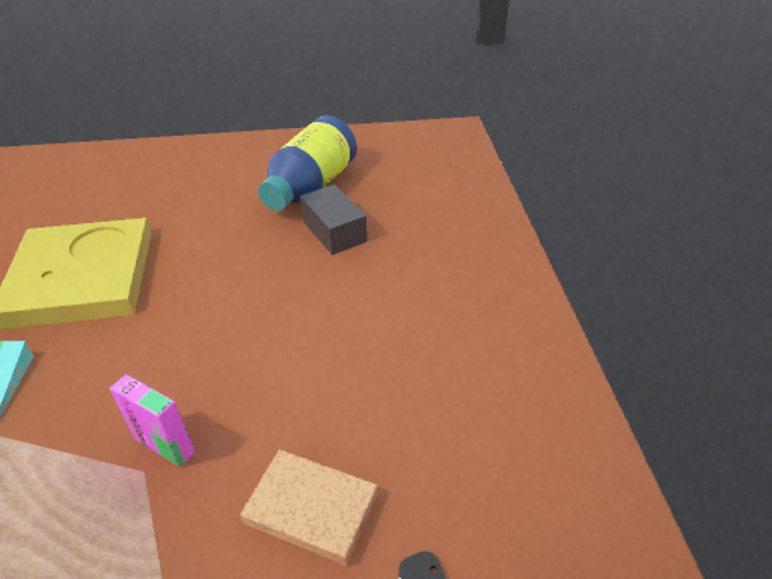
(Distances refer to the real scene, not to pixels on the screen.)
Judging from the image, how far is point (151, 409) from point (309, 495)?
approx. 10.5 centimeters
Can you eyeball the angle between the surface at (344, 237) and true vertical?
approx. 0 deg
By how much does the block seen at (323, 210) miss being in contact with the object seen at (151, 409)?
approx. 21.1 centimeters
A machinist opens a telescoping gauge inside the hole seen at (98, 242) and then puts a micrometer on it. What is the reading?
approx. 4.7 centimeters
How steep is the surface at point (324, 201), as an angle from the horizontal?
approx. 0 deg
